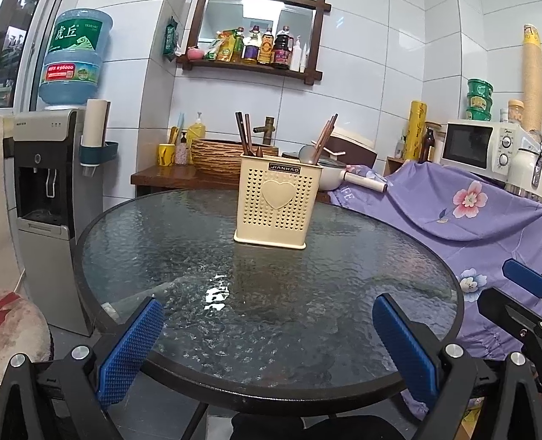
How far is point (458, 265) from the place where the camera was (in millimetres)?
695

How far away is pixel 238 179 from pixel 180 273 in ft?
2.396

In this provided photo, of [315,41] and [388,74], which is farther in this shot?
[388,74]

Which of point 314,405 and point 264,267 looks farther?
point 264,267

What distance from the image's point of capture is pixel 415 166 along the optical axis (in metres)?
1.178

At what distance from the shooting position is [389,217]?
937 mm

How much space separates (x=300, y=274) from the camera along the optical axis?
0.397m

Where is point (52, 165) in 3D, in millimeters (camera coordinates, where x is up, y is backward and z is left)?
(191, -658, 758)

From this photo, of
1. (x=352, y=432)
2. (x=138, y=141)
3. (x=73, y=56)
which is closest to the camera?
(x=352, y=432)

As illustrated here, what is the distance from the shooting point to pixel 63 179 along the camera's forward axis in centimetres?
68.3

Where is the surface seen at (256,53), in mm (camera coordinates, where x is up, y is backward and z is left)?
(855, -1148, 71)

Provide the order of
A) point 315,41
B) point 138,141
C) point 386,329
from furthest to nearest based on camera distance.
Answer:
point 315,41 → point 138,141 → point 386,329

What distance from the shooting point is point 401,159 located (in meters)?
1.374

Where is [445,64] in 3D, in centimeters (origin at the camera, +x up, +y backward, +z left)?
(92.2, -108.7, -103.3)

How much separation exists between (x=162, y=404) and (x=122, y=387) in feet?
3.127

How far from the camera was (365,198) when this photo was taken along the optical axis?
1002 millimetres

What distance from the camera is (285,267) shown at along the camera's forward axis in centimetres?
41.0

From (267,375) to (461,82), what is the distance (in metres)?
1.563

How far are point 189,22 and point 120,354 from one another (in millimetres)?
1590

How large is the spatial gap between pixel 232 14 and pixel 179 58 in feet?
1.338

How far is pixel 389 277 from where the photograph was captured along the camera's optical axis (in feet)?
1.368

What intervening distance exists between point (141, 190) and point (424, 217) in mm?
1158
